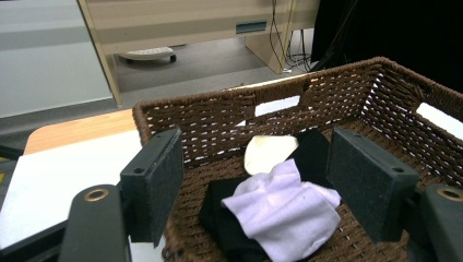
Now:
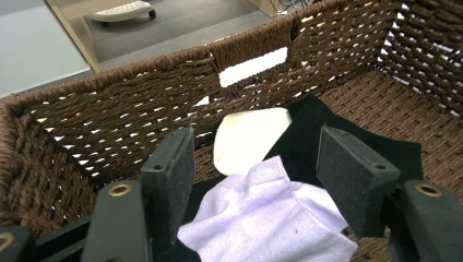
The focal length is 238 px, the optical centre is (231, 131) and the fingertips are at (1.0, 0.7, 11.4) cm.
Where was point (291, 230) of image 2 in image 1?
[301, 196]
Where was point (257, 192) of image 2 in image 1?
[278, 180]
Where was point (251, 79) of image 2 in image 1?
[274, 113]
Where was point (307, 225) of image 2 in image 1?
[310, 194]
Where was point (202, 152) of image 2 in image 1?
[234, 160]
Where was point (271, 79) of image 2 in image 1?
[287, 115]
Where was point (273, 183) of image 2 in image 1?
[289, 175]
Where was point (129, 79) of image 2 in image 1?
[205, 101]
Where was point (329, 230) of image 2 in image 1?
[323, 199]
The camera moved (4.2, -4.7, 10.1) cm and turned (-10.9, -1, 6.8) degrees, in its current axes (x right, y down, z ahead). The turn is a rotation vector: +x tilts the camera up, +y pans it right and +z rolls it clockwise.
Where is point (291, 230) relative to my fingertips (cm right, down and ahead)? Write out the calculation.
Same point in image 1: (301, 196)
Lens distortion: small
With the camera's turn undone = (301, 196) rotated by (10.9, 1, -6.8) degrees = (308, 141)
Shift in y = 141 - 230 = -89 px
Pixels from centre = 141 - 131 = 10 px
Depth = (focal length * move down - pixels from centre * move ahead) / shift = (238 * (-4.7) - 10 * 10.1) / (-89) = (-1118.6 - 101) / (-89) = -1219.6 / (-89) = 13.7 cm
Right of the camera = (x - centre x) * depth / focal length = (291 - 231) * 13.7 / 238 = 3.5 cm
Down from the camera = (y - centre y) * depth / focal length = (230 - 131) * 13.7 / 238 = 5.7 cm
Offset = (right, down, depth) - fingertips = (3.5, 5.7, 13.7) - (1.0, 0.7, 11.4) = (2.5, 5.0, 2.3) cm
Is that point where the fingertips would close? no
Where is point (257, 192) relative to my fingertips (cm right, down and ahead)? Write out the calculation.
Same point in image 1: (278, 180)
Lens distortion: small
With the camera's turn undone = (278, 180) rotated by (10.9, 1, -6.8) degrees = (284, 128)
Shift in y = 128 - 192 = -64 px
Pixels from centre = 128 - 131 = -3 px
Depth = (focal length * move down - pixels from centre * move ahead) / shift = (238 * (-4.7) - (-3) * 10.1) / (-64) = (-1118.6 - (-30.3)) / (-64) = -1088.3 / (-64) = 17.0 cm
Right of the camera = (x - centre x) * depth / focal length = (257 - 231) * 17.0 / 238 = 1.9 cm
Down from the camera = (y - centre y) * depth / focal length = (192 - 131) * 17.0 / 238 = 4.4 cm
Offset = (right, down, depth) - fingertips = (1.9, 4.4, 17.0) - (1.0, 0.7, 11.4) = (0.9, 3.7, 5.6) cm
Is that point where the fingertips would close? no
